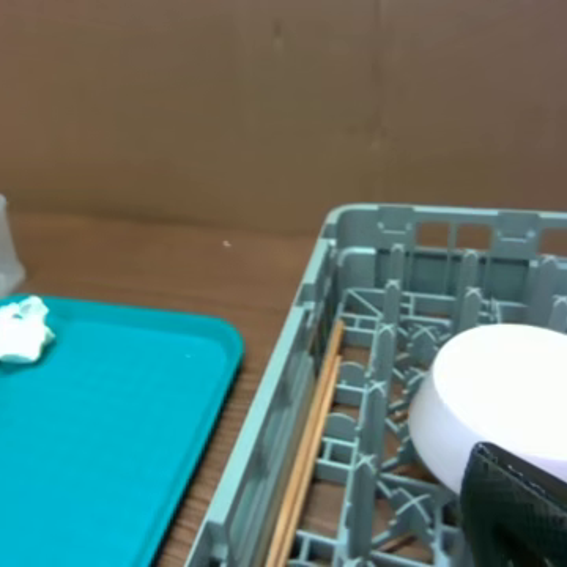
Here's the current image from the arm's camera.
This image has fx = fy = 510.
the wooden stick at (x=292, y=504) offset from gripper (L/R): 1.7 inches to the right
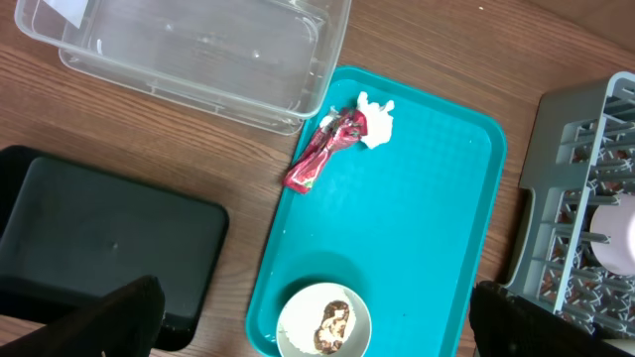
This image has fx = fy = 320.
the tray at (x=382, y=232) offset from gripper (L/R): 3.7 inches to the right
